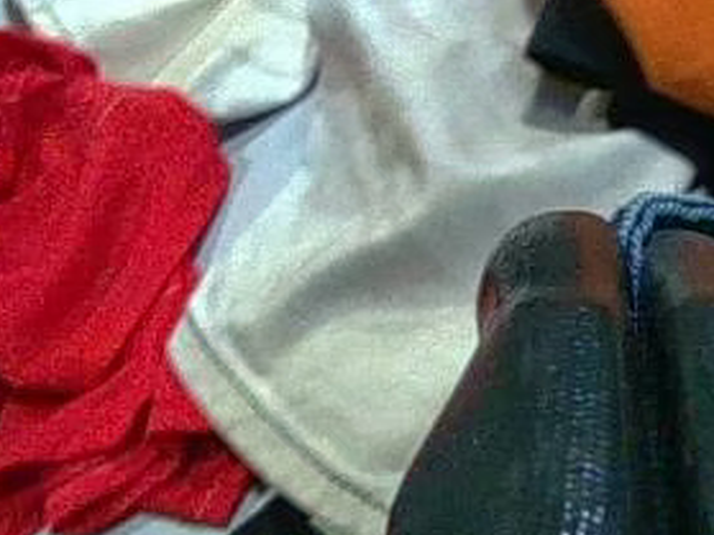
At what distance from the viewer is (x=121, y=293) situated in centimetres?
39.9

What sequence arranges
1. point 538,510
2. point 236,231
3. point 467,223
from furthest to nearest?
1. point 236,231
2. point 467,223
3. point 538,510

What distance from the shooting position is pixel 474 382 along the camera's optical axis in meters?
0.073

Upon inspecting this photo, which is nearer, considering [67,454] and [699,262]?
[699,262]

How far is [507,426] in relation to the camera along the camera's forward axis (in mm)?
65

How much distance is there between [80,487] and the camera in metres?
0.346

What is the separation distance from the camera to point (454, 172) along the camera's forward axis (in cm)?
29.8

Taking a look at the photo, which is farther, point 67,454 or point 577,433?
point 67,454

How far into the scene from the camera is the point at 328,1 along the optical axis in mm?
369

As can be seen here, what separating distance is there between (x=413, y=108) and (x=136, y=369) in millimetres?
128

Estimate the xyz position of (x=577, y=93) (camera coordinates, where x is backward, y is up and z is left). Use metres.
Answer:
(-0.307, 0.052, -0.066)

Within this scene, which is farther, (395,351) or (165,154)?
(165,154)

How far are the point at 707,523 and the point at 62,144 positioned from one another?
1.434 feet

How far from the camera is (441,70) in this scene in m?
0.326

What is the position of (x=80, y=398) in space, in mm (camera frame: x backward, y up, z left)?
(-368, -41, 88)

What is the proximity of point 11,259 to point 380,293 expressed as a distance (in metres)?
0.183

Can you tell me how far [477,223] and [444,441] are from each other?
0.229 meters

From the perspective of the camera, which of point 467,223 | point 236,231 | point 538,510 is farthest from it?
point 236,231

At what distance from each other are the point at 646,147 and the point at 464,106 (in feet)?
0.190

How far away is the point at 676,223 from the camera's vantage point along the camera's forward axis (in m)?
0.092

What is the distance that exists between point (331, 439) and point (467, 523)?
231 mm

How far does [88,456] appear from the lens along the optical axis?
35.0cm

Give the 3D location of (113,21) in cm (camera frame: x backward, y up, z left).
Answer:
(-56.2, 12.9, 12.5)
